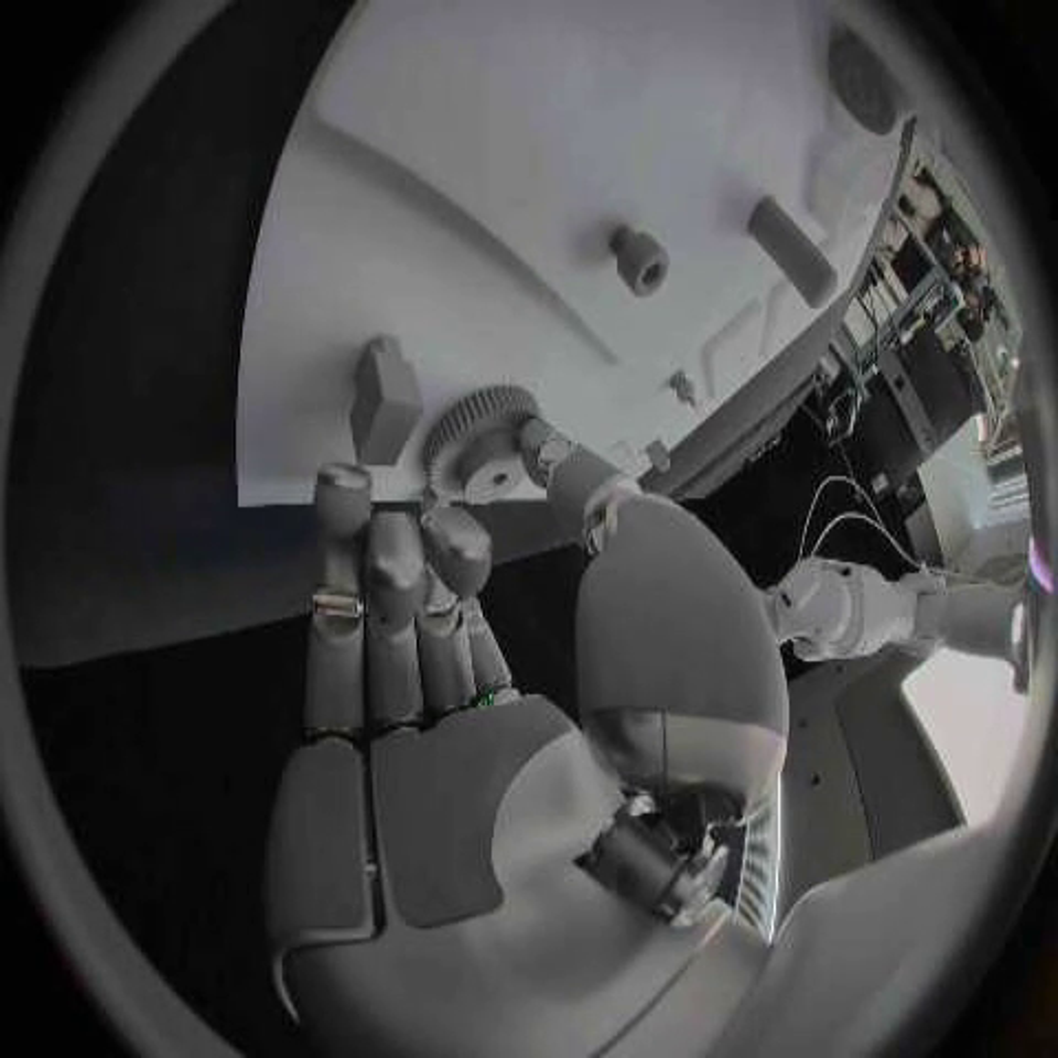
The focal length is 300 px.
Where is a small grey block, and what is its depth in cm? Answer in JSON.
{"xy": [386, 406], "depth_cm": 6.6}
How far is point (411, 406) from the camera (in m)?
0.070
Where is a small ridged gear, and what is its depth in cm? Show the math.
Position in the image: (494, 408)
Opposite edges: (428, 479), (526, 390)
Apparent span = sqrt((526 - 428)^2 + (479 - 390)^2) = 132 px
Actual span: about 5.2 cm
Depth = focal length * actual span / apparent span = 300 * 5.2 / 132 = 11.8 cm
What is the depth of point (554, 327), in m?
0.106
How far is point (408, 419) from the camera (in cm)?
7.3
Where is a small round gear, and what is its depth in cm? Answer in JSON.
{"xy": [472, 452], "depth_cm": 12.2}
